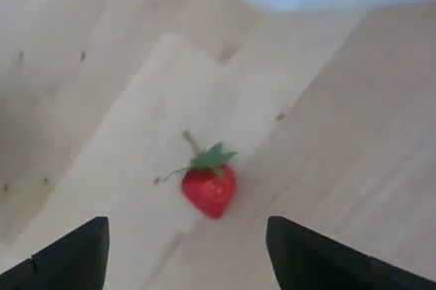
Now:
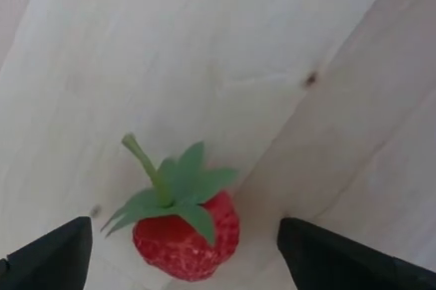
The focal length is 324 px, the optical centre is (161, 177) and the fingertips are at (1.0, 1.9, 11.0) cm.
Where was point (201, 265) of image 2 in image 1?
[214, 196]
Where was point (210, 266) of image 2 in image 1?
[219, 198]
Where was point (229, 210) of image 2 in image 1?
[233, 175]
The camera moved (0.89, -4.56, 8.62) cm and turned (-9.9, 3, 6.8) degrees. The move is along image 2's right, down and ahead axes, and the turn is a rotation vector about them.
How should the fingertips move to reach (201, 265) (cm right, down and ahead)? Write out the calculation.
Match in image 1: (214, 196)
Lens distortion: small
Without the rotation = (214, 196) rotated by (9.9, -3, -6.8) degrees = (196, 135)
Shift in y = 135 - 265 = -130 px
Pixels from centre = 135 - 177 = -42 px
Depth = (focal length · move down - pixels from centre · move ahead) / shift = (324 · (-4.56) - (-42) · 8.62) / (-130) = (-1477.44 - (-362.04)) / (-130) = -1115.4 / (-130) = 8.6 cm
Right of the camera = (x - centre x) · depth / focal length = (201 - 161) · 8.6 / 324 = 1.1 cm
Down from the camera = (y - centre y) · depth / focal length = (265 - 177) · 8.6 / 324 = 2.3 cm
From the fingertips = (right, down, depth) - fingertips = (1.1, 2.3, 8.6) - (1.0, 1.9, 11.0) = (0.1, 0.4, -2.4) cm
Between the fingers? yes
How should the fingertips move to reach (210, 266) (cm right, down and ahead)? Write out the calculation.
Match in image 1: (219, 198)
Lens distortion: small
Without the rotation = (219, 198) rotated by (9.9, -3, -6.8) degrees = (201, 136)
Shift in y = 136 - 266 = -130 px
Pixels from centre = 136 - 177 = -41 px
Depth = (focal length · move down - pixels from centre · move ahead) / shift = (324 · (-4.56) - (-41) · 8.62) / (-130) = (-1477.44 - (-353.42)) / (-130) = -1124.02 / (-130) = 8.6 cm
Right of the camera = (x - centre x) · depth / focal length = (210 - 161) · 8.6 / 324 = 1.3 cm
Down from the camera = (y - centre y) · depth / focal length = (266 - 177) · 8.6 / 324 = 2.4 cm
From the fingertips = (right, down, depth) - fingertips = (1.3, 2.4, 8.6) - (1.0, 1.9, 11.0) = (0.3, 0.5, -2.4) cm
Between the fingers? yes
